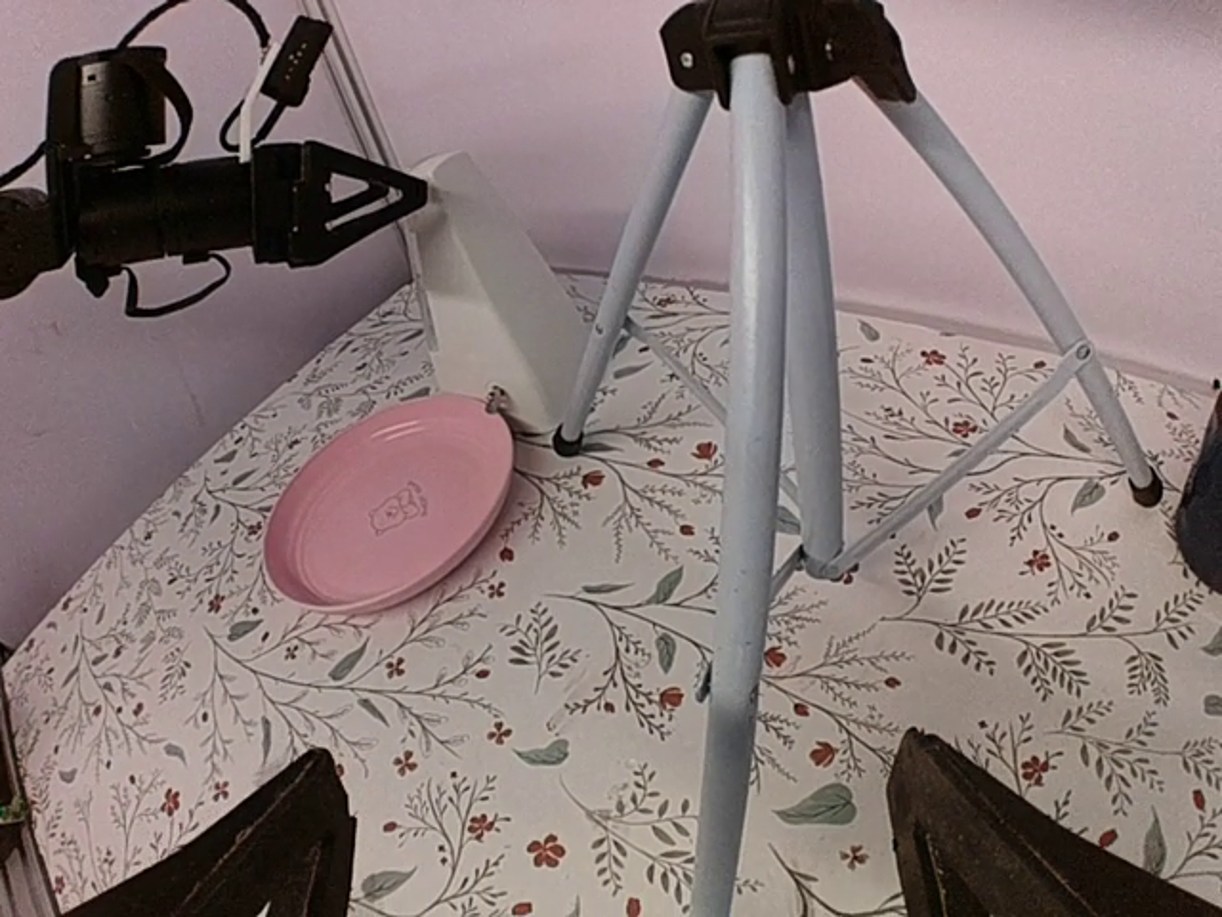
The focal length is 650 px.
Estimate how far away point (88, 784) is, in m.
0.320
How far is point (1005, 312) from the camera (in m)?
0.435
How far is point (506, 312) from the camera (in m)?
0.424
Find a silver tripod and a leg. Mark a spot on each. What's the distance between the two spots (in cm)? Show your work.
Silver tripod: at (804, 46), depth ≈ 12.8 cm
Leg: at (757, 113), depth ≈ 12.9 cm
Difference in the image plane ≈ 2.4 cm
Depth difference = 12.9 - 12.8 = 0.1 cm
Straight-line distance = sqrt(difference in the image plane^2 + depth difference^2) = sqrt(2.4^2 + 0.1^2) = 2.4 cm
